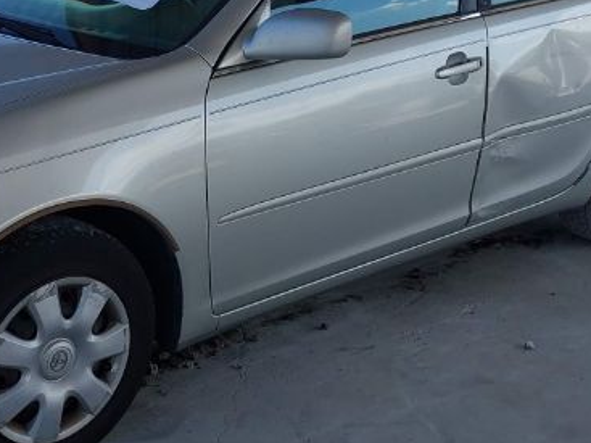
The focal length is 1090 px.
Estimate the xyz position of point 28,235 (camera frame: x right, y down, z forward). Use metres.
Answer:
(-0.64, 0.04, 2.57)

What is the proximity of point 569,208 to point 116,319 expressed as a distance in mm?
2199

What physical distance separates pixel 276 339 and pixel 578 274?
1394 mm

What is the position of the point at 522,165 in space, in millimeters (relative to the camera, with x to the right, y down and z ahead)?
(787, -201, 3965)

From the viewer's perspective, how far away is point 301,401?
333cm

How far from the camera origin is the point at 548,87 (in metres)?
3.93

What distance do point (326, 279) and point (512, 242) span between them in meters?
1.57

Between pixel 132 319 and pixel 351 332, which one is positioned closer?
pixel 132 319

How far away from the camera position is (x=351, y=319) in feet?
12.8

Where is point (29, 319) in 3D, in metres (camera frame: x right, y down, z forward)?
(-0.66, 0.24, 2.64)

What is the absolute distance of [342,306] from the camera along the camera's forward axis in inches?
157

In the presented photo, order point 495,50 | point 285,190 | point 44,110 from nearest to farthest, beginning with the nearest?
point 44,110 → point 285,190 → point 495,50

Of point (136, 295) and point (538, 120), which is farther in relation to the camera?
point (538, 120)

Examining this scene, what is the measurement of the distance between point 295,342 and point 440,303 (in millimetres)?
666

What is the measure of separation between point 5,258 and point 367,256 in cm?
134

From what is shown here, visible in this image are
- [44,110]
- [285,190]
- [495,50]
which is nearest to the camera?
[44,110]

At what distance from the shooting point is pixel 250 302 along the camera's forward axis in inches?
126

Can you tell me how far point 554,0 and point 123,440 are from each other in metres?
2.16

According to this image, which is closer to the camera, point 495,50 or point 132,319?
point 132,319

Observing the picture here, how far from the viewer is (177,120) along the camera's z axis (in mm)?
2802

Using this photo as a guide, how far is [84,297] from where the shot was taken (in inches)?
107

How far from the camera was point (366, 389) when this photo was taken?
11.3 feet

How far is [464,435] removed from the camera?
3253 mm
